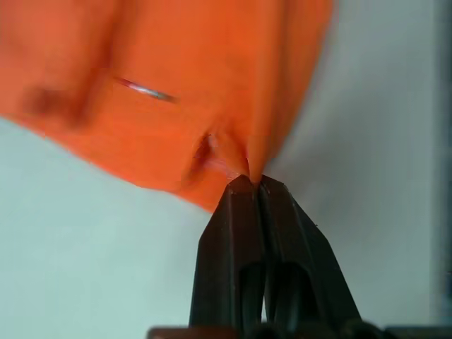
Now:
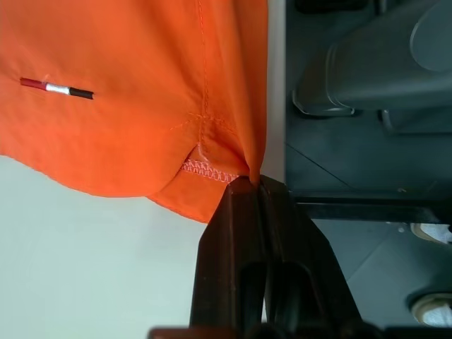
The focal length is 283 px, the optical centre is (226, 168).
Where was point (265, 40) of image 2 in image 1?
moved
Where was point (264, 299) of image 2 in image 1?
on the gripper
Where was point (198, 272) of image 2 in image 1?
on the gripper
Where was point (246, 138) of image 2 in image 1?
moved
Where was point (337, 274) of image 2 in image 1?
on the gripper
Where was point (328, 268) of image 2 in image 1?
on the gripper
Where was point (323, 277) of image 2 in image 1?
on the gripper
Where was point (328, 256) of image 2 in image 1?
on the gripper
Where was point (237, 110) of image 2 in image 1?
moved
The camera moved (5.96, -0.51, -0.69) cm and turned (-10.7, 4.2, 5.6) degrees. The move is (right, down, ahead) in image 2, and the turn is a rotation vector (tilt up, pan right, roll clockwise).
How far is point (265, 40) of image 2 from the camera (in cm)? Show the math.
Same point in image 1: it moved, so can't triangulate
Depth by eye: about 9.6 cm
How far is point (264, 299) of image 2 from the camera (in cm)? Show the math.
Same point in image 1: it moves with the camera, so can't triangulate
Depth by eye: about 7.1 cm
